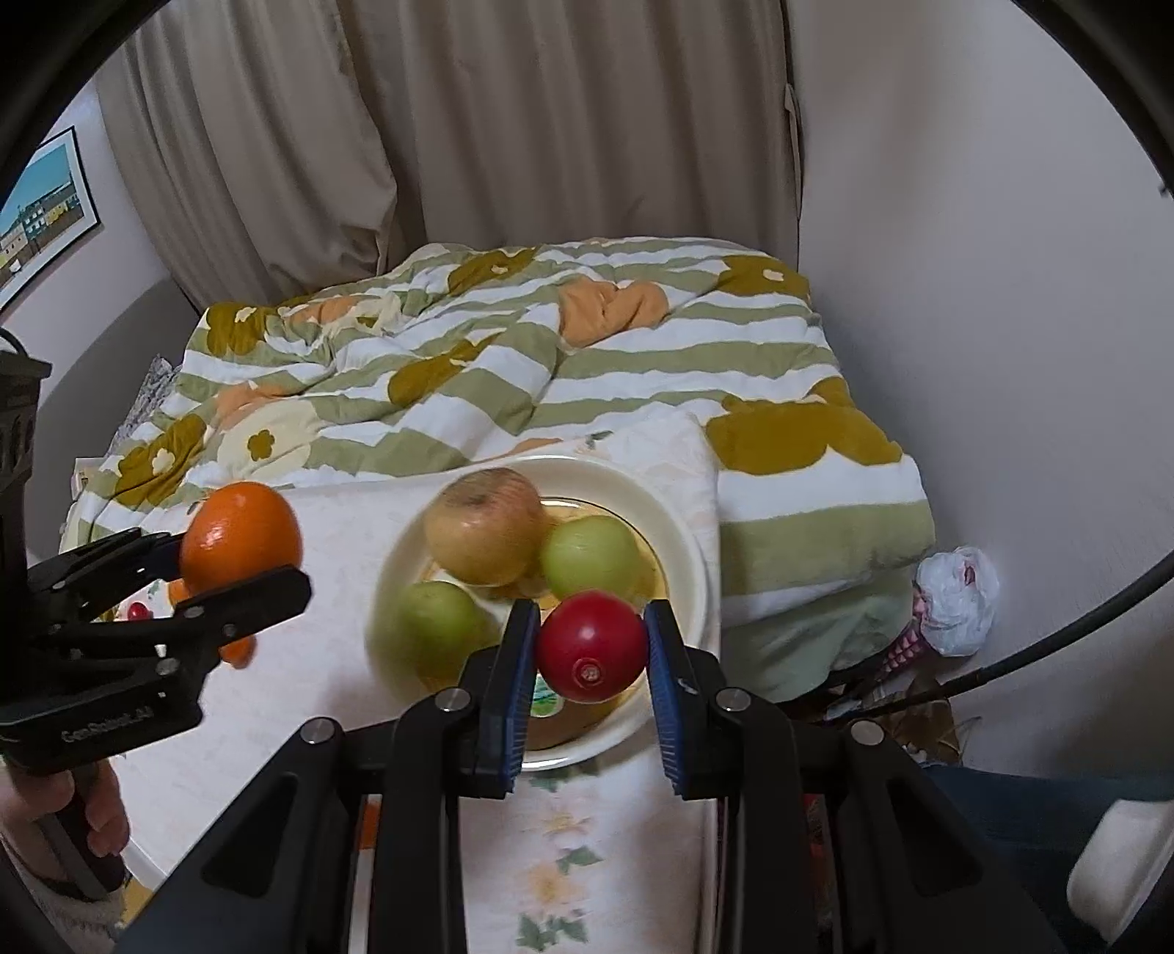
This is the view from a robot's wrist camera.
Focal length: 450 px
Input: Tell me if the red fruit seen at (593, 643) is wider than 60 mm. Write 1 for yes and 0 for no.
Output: 0
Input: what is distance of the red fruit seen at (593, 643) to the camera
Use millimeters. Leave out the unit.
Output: 100
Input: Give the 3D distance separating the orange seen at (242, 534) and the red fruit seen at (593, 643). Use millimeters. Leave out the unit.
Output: 124
